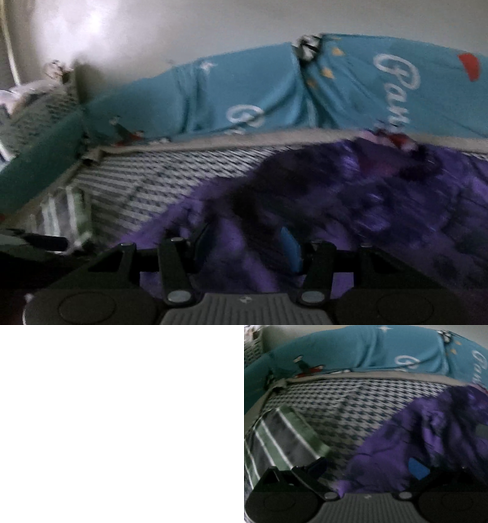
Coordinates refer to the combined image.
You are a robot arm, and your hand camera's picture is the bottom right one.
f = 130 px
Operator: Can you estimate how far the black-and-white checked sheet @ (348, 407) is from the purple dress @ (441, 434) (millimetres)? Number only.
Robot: 210
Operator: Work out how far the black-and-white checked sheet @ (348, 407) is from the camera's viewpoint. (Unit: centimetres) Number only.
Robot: 29.7
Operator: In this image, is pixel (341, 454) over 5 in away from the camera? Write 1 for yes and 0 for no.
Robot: 1
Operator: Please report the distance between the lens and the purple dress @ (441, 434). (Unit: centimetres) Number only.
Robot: 18.0
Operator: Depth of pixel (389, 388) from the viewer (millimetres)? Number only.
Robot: 331
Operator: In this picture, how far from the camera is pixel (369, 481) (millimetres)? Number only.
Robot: 173
